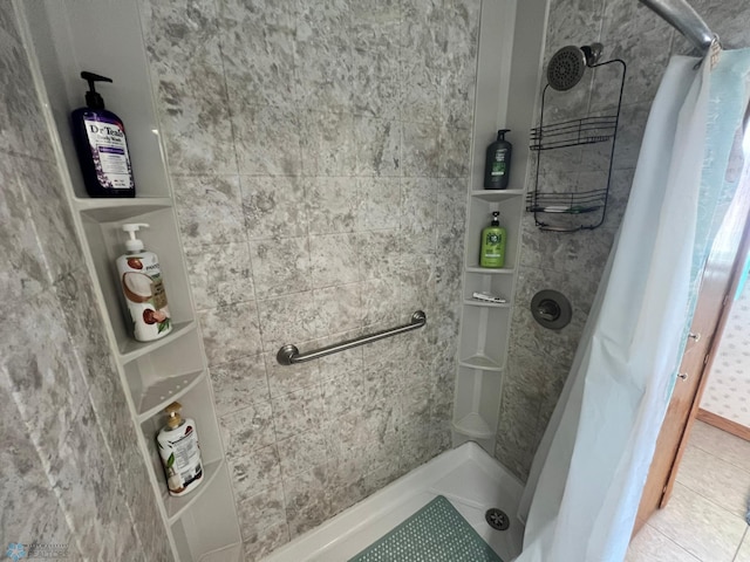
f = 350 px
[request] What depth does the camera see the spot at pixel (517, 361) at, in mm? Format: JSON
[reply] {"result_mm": 1259}
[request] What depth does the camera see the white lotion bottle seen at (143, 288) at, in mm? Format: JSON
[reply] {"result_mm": 708}
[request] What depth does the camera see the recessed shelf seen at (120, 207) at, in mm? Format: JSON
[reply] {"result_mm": 668}
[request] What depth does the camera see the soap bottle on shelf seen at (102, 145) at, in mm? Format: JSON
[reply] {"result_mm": 640}
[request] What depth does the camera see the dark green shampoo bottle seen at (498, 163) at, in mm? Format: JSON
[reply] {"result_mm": 1122}
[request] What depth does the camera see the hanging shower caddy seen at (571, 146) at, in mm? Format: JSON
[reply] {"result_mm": 990}
